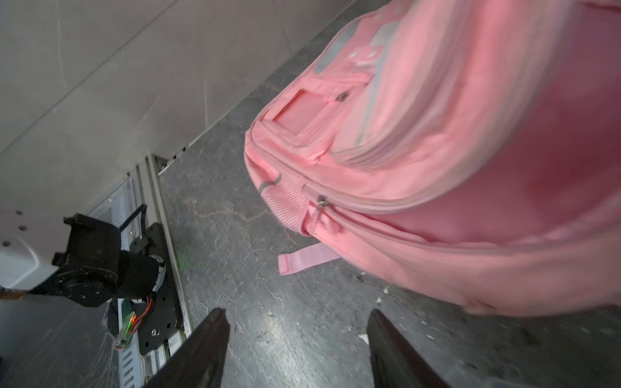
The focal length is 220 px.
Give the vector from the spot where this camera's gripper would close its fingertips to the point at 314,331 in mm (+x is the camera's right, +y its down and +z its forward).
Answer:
(20, 99, 157)

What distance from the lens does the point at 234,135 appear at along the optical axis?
46.6cm

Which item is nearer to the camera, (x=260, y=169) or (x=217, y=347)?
(x=217, y=347)

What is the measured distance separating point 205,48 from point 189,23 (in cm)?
4.9

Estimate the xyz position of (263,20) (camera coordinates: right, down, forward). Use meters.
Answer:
(-0.081, -0.378, 0.508)

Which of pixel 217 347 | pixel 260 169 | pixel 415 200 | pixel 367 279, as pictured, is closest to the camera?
pixel 217 347

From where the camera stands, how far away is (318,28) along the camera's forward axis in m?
0.58

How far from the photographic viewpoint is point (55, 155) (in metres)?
0.46

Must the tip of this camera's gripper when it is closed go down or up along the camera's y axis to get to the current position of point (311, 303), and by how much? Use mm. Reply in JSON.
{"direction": "down", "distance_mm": 75}

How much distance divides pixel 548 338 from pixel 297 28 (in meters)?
0.66

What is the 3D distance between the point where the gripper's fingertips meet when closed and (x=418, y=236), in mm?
104

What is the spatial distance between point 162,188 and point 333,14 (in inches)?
23.35

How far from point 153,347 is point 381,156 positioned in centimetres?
38.7

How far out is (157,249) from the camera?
1.286 feet

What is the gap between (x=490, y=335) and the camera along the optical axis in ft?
0.64

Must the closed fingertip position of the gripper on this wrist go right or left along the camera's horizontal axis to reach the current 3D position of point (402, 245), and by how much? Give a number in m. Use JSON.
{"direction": "right", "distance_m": 0.074}

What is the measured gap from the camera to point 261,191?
269 millimetres

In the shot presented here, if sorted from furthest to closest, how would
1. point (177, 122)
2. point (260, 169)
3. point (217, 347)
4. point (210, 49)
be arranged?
point (177, 122), point (210, 49), point (260, 169), point (217, 347)

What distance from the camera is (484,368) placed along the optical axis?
0.19 meters

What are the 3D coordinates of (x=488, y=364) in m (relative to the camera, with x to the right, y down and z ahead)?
(0.166, 0.139, 0.189)

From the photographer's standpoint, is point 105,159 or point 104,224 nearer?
point 104,224

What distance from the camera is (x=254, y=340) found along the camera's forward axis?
0.27m

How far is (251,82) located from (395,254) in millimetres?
560

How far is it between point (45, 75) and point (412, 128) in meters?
0.60

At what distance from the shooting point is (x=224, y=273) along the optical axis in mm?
330

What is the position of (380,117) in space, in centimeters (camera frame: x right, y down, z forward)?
(5.4, -4.6, 14.1)

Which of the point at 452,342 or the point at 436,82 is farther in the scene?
the point at 452,342
